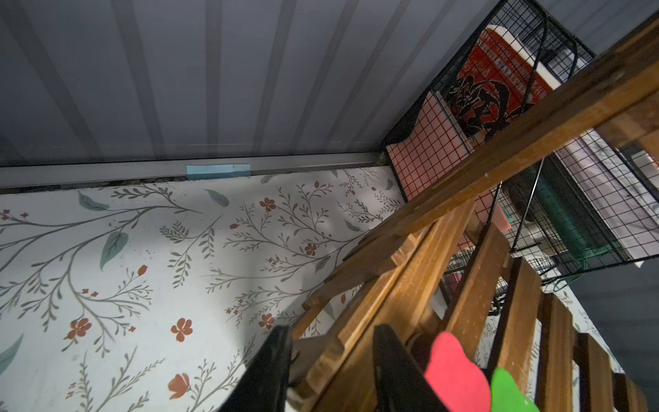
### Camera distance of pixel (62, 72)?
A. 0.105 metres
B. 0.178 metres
B

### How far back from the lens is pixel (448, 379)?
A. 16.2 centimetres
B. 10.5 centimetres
B

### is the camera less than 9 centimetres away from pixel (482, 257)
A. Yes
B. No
B

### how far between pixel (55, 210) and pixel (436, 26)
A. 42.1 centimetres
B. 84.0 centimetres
A

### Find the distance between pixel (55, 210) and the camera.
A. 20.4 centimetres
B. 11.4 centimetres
A

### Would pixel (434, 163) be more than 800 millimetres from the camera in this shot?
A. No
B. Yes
A

